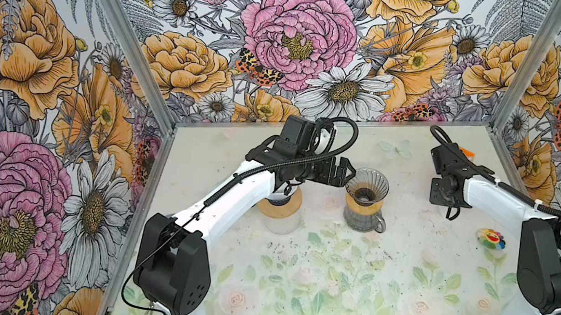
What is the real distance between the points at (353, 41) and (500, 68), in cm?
49.1
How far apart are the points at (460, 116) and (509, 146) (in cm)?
19.7
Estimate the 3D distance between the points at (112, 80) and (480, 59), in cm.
108.3
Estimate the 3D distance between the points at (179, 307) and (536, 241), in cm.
50.1
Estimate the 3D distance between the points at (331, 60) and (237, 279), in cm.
69.2
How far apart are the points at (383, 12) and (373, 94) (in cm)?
29.0
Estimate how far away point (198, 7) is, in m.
0.943
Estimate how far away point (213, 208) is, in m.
0.515
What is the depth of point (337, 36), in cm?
101.7
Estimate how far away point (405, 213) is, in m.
1.018
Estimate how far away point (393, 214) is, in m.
1.012
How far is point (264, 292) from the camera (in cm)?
86.3
